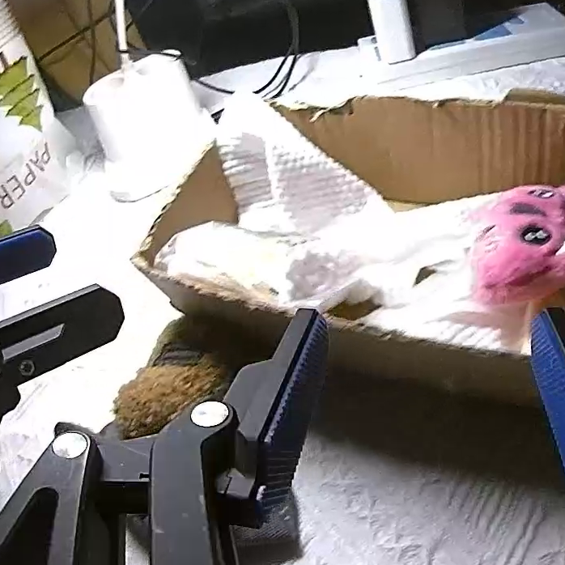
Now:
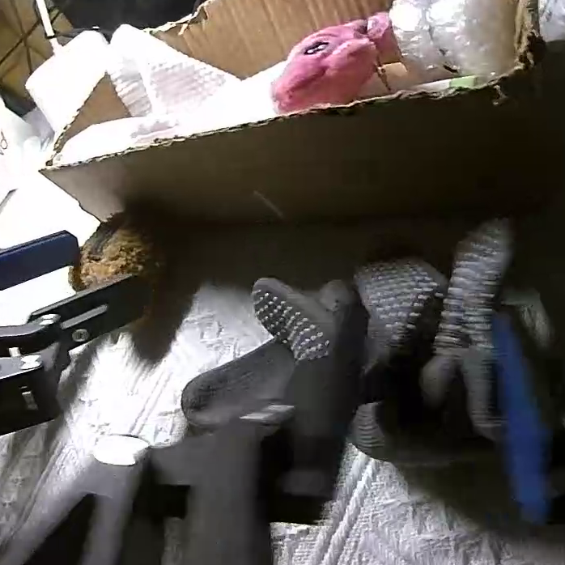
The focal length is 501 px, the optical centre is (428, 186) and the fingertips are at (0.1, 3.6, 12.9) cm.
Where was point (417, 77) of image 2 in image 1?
out of view
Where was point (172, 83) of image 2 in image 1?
[304, 185]
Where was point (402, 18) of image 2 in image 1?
out of view
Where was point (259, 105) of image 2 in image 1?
[425, 254]
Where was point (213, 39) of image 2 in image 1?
[351, 137]
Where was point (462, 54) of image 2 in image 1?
out of view
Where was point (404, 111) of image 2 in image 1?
out of view
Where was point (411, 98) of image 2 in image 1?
out of view
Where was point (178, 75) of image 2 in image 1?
[313, 177]
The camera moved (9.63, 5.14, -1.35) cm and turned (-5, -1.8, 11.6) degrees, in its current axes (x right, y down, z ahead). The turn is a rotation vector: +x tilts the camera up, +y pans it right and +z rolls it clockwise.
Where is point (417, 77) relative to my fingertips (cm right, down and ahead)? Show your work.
Match in image 1: out of view, so can't triangulate
Estimated depth ≈ 22.9 cm
Right of the camera = (x - centre x) · depth / focal length = (417 - 428) · 22.9 / 501 = -0.5 cm
Down from the camera = (y - centre y) · depth / focal length = (77 - 186) · 22.9 / 501 = -5.0 cm
Offset = (right, down, depth) - fingertips = (-0.5, -5.0, 22.9) - (0.1, 3.6, 12.9) = (-0.6, -8.6, 10.0) cm
Between the fingers? no
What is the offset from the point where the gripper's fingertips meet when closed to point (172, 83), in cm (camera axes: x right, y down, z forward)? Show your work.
Match in image 1: (304, 185)
Lens distortion: too large to triangulate
Estimated depth ≈ 26.7 cm
Right of the camera ≈ -15.3 cm
Down from the camera ≈ -6.2 cm
Offset = (right, down, depth) - fingertips = (-15.3, -6.2, 26.7) - (0.1, 3.6, 12.9) = (-15.4, -9.8, 13.8) cm
Between the fingers? no
